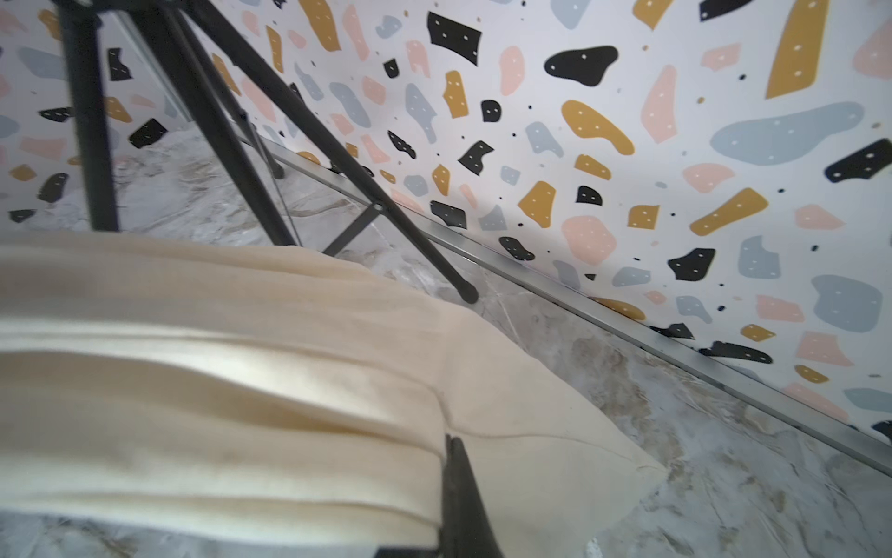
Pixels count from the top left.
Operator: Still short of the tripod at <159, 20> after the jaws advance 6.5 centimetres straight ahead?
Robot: yes
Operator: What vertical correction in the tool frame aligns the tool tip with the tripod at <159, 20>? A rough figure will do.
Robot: Go 13 centimetres up.
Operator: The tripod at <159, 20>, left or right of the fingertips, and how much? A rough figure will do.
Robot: Maybe 14 centimetres left.
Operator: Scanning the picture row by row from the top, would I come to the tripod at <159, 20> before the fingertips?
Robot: Yes.
